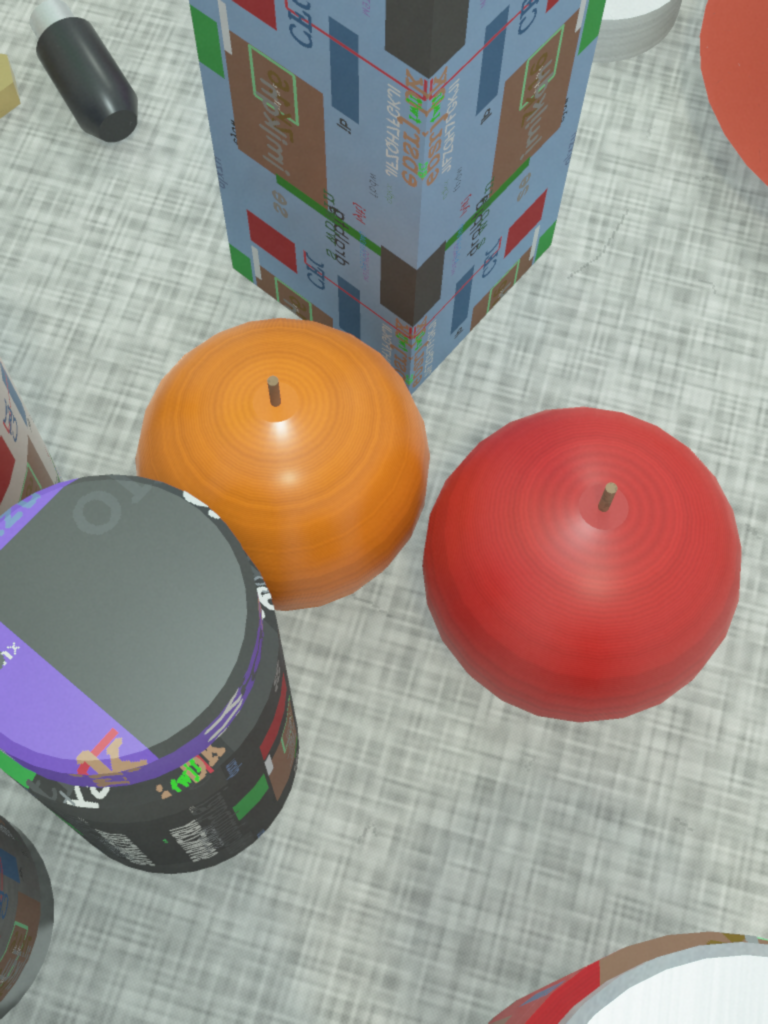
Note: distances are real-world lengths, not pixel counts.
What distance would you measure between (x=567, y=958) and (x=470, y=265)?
0.177m

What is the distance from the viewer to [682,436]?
37.6cm

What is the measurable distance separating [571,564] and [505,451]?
0.110 ft

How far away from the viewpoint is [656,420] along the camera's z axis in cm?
37.8

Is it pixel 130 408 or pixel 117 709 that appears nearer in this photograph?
pixel 117 709

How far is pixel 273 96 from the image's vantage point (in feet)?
0.993

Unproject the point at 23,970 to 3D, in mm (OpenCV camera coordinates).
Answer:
(-83, 105, 305)

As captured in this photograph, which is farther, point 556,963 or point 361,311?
point 361,311

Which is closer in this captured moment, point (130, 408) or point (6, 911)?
point (6, 911)

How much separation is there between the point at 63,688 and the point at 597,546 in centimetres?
11.9

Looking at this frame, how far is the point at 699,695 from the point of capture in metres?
0.347

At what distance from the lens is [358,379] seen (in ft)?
1.019

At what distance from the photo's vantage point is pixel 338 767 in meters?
0.338

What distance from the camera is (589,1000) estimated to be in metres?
0.192

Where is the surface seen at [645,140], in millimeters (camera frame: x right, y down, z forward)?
(82, -117, 416)

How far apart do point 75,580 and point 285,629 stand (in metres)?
0.120

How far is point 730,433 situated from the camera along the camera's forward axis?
0.376m

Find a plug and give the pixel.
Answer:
[84,72]
